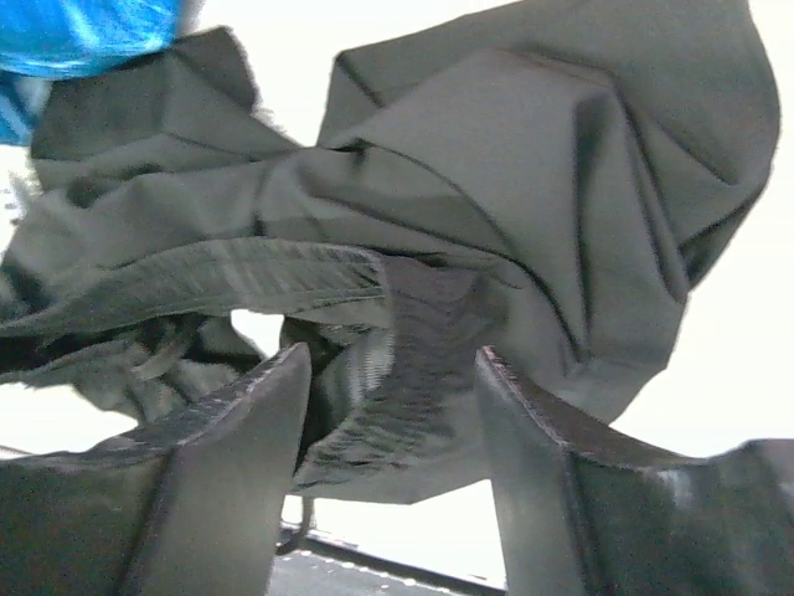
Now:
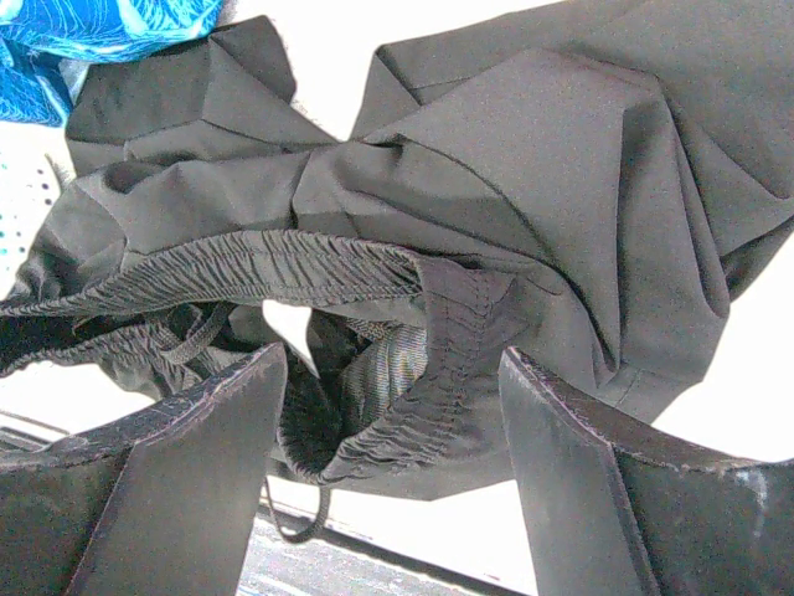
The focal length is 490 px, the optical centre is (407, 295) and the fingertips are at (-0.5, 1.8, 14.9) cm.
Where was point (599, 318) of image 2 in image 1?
[564, 310]
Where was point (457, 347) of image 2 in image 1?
[422, 345]
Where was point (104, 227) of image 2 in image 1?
[69, 244]
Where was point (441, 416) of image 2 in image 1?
[410, 415]
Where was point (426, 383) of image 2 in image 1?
[392, 381]
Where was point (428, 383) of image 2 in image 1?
[395, 381]
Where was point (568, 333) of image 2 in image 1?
[534, 326]
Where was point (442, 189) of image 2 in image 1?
[403, 190]
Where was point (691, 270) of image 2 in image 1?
[650, 258]
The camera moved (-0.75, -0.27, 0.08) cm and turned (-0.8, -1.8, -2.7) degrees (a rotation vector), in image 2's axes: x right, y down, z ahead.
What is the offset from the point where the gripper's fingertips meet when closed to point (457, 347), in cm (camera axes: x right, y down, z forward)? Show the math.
Same point in image 1: (422, 345)
Lens distortion: small
With the camera's turn undone = (422, 345) rotated by (0.8, 1.8, 2.7) degrees = (435, 339)
Parallax in x = 435 - 457 = -22 px
Pixels from centre = 435 - 407 = 28 px
Depth = (focal length × move right - pixels from centre × move ahead) / parallax = (490 × (-0.75) - 28 × 0.08) / (-22) = (-367.5 - 2.24) / (-22) = -369.74 / (-22) = 16.8 cm
Right of the camera = (x - centre x) × depth / focal length = (457 - 407) × 16.8 / 490 = 1.7 cm
Down from the camera = (y - centre y) × depth / focal length = (347 - 295) × 16.8 / 490 = 1.8 cm
Offset = (right, down, depth) - fingertips = (1.7, 1.8, 16.8) - (-0.5, 1.8, 14.9) = (2.2, 0.0, 1.9) cm
Between the fingers? maybe
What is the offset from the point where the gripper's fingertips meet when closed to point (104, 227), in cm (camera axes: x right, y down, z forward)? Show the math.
Same point in image 1: (69, 244)
Lens distortion: small, but there's too little parallax to triangulate reliably
Estimated depth ≈ 29.1 cm
Right of the camera ≈ -18.2 cm
Down from the camera ≈ -4.1 cm
Offset = (right, down, depth) - fingertips = (-18.2, -4.1, 29.1) - (-0.5, 1.8, 14.9) = (-17.7, -5.9, 14.2) cm
Between the fingers? no
